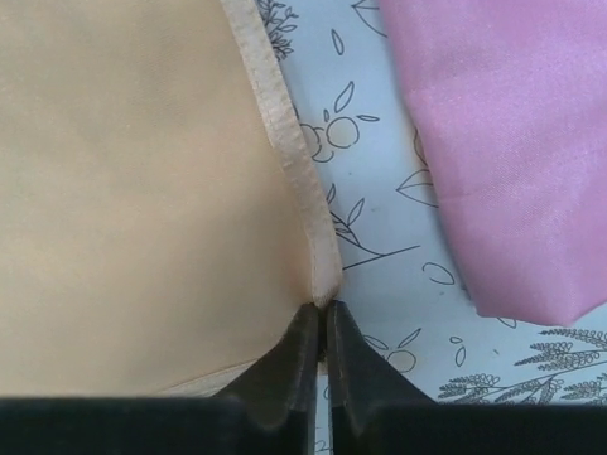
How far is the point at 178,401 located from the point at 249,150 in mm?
103

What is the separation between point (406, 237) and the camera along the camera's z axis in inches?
5.44

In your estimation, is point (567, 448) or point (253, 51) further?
point (253, 51)

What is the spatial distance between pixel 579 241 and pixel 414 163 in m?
0.046

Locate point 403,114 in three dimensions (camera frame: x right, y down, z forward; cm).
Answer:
(2.5, -2.8, 12.5)

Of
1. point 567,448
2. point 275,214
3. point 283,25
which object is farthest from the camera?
point 275,214

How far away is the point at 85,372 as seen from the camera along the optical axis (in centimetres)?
16.8

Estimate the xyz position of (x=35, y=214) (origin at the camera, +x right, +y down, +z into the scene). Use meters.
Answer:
(-0.076, -0.003, 0.145)

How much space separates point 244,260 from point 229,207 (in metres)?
0.017

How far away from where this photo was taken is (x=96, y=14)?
0.122 metres

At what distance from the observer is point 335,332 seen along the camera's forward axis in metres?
0.115

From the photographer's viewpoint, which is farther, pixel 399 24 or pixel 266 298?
pixel 266 298

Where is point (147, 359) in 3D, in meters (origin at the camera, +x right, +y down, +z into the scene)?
(-0.052, 0.044, 0.164)

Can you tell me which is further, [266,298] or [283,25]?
[266,298]

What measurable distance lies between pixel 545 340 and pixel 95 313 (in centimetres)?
14.1

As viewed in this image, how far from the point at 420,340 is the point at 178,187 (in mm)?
86

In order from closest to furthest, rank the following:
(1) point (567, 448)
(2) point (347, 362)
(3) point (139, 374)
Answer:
(1) point (567, 448), (2) point (347, 362), (3) point (139, 374)

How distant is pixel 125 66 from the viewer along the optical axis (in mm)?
126

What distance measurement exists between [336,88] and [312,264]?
0.162ft

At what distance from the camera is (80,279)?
15.3 centimetres

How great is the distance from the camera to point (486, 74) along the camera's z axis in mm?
111

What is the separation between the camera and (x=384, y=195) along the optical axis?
0.439 feet

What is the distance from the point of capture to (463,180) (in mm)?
120
